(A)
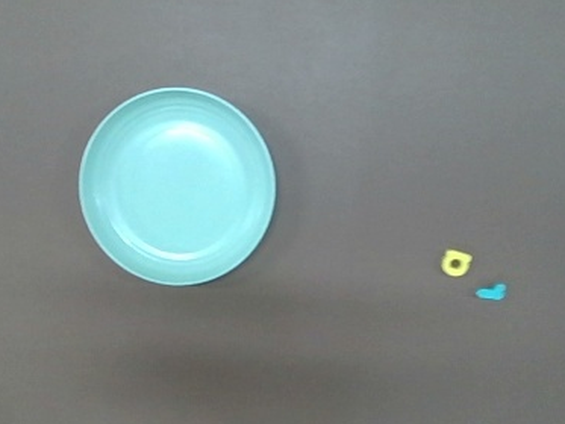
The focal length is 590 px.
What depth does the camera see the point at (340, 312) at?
62.2cm
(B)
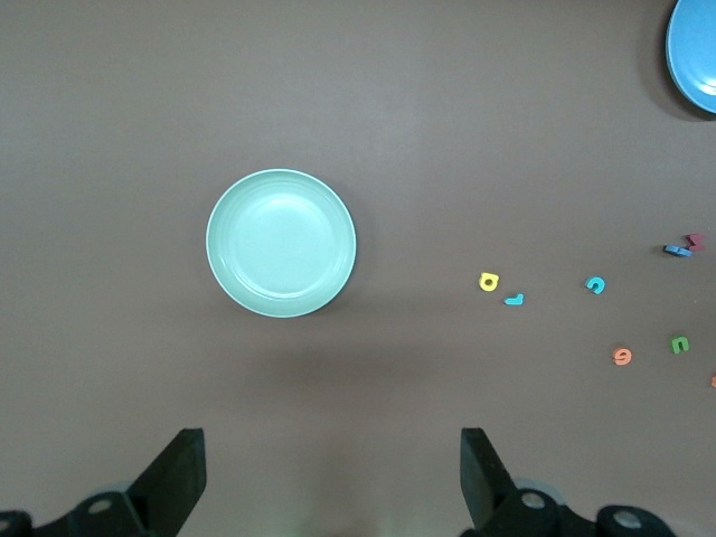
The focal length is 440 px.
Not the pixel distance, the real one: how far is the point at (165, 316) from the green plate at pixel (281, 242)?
19.7cm
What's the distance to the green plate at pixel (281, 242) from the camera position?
59.2cm
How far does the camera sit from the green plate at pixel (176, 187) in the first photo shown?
59.9cm
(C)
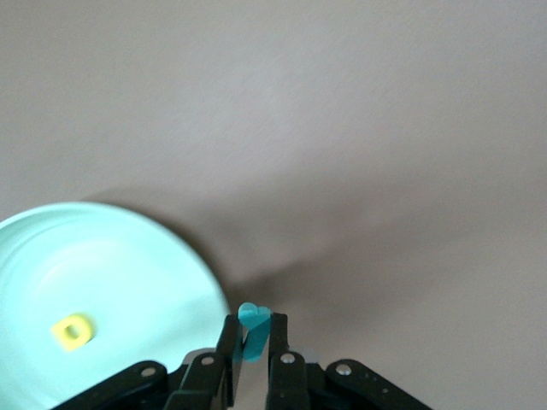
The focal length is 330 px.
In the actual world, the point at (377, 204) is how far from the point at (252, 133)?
10.1cm
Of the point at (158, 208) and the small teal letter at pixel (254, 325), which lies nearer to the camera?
the small teal letter at pixel (254, 325)
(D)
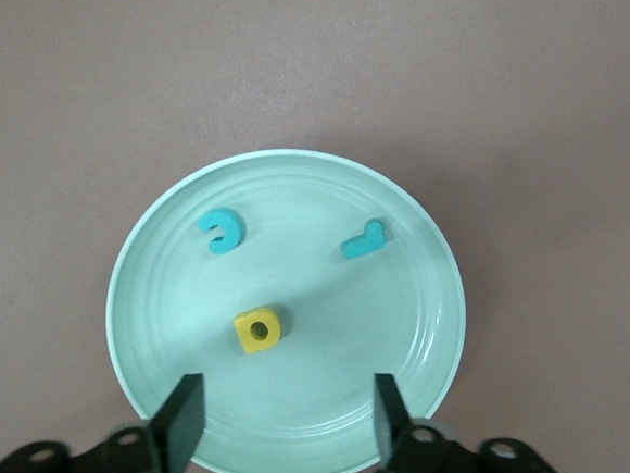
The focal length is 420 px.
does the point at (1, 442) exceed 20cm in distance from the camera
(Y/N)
Y
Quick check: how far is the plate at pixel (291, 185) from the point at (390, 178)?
5.8cm
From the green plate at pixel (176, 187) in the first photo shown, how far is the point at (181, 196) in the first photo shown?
1.0cm
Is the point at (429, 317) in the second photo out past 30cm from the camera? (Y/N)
Y
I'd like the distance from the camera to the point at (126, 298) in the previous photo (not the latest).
23.9cm
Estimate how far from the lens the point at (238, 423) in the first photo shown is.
63.2cm
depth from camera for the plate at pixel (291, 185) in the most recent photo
23.4cm
